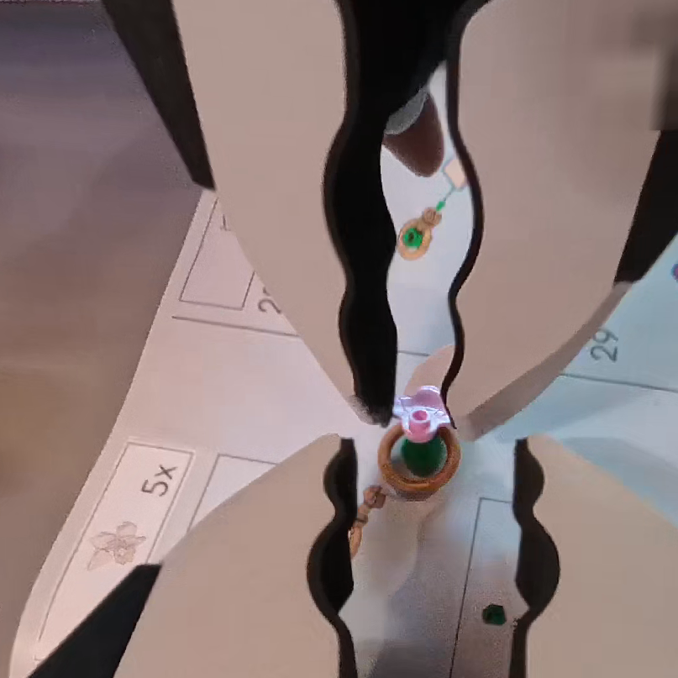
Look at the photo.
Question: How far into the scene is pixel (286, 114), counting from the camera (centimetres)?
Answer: About 11 cm from the camera.

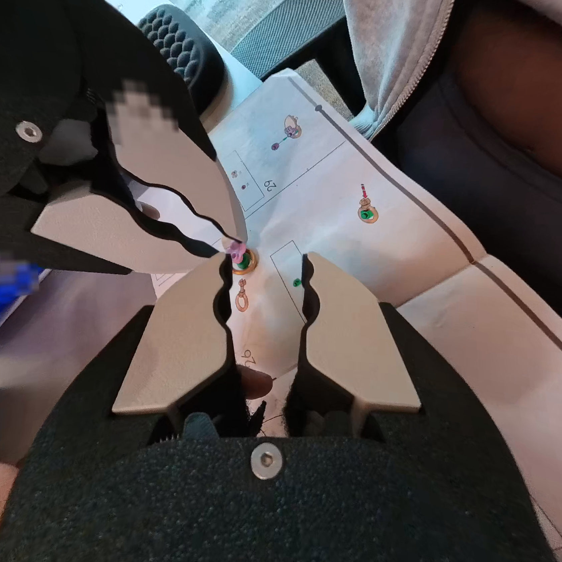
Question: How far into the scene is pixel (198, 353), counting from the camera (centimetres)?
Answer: About 8 cm from the camera.

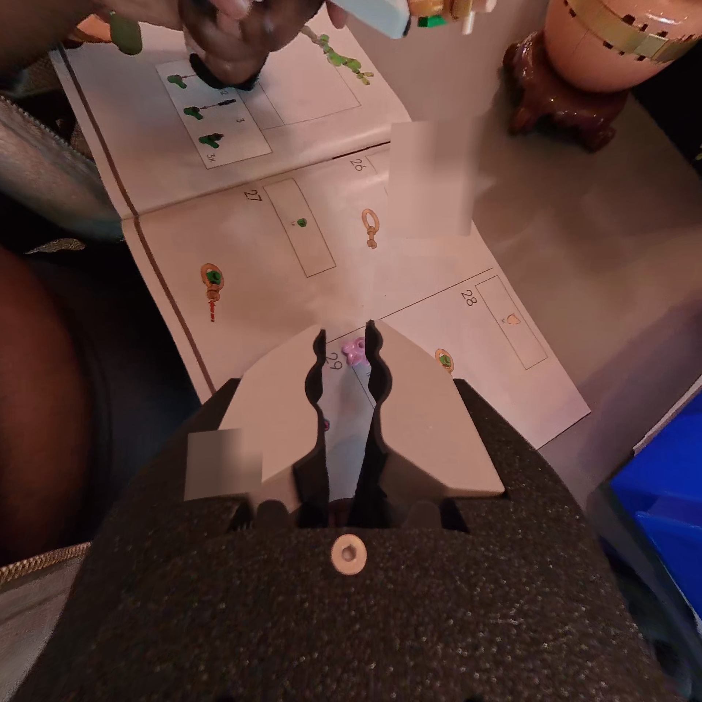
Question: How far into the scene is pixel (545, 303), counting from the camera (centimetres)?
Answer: About 17 cm from the camera.

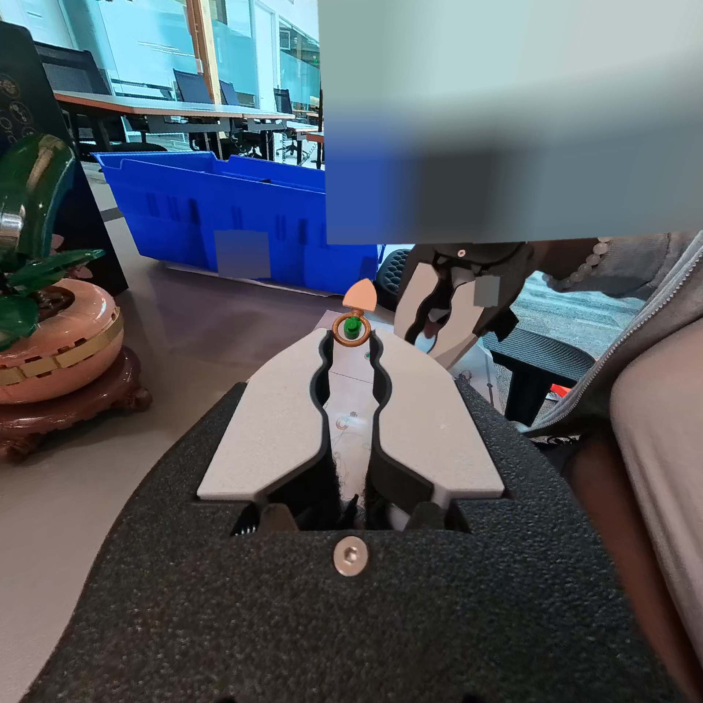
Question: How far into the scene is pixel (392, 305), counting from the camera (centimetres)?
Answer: About 34 cm from the camera.

